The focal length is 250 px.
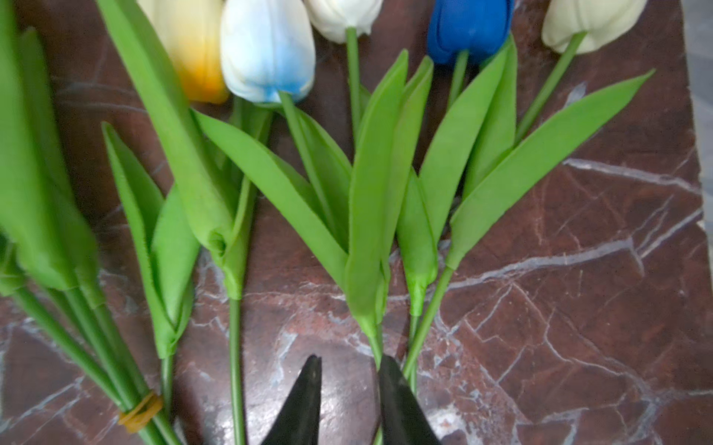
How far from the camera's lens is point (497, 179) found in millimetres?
117

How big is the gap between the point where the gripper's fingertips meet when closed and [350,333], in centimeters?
4.5

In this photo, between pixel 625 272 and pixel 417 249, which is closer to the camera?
pixel 417 249

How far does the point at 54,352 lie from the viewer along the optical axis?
132mm

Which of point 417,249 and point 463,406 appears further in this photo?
point 463,406

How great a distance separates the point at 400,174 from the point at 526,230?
87mm

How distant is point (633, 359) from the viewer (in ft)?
0.492

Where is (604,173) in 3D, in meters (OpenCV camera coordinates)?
(0.144, -0.027, 0.140)

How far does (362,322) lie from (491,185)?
0.085 metres

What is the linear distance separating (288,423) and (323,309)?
7.4 cm

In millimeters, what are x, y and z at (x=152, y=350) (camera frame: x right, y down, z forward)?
(-104, 64, 134)

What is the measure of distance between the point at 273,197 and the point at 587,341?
19.3 cm

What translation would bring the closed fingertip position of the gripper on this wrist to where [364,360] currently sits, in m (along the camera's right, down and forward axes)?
(0.011, 0.021, 0.046)

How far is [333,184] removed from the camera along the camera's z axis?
11.1 centimetres

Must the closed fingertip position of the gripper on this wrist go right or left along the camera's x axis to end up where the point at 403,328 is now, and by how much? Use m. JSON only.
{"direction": "right", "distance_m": 0.032}

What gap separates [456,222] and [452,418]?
0.361 feet

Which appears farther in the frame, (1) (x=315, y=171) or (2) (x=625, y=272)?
(2) (x=625, y=272)

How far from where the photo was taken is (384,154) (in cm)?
9.7

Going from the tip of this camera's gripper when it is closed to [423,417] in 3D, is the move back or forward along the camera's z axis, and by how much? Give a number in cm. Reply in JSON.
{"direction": "back", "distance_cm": 3.0}

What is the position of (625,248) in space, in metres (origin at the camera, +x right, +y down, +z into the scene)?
(0.161, 0.013, 0.144)

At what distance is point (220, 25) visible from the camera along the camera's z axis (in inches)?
3.64

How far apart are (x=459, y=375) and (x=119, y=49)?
0.666 feet

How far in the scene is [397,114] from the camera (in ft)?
0.323

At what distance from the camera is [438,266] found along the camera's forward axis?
0.136 meters

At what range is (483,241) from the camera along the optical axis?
13.9cm
